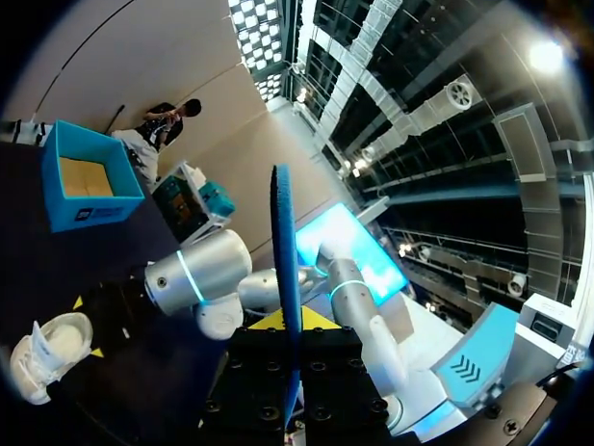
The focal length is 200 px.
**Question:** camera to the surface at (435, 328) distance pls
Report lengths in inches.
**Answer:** 81.1

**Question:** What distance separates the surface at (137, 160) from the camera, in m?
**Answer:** 1.465

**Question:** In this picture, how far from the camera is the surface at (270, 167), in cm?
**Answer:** 240.9

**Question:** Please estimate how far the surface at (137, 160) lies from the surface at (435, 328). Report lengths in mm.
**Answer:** 4103

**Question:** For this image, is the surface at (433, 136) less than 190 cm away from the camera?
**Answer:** Nope

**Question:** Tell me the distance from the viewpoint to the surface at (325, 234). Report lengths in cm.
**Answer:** 193.8

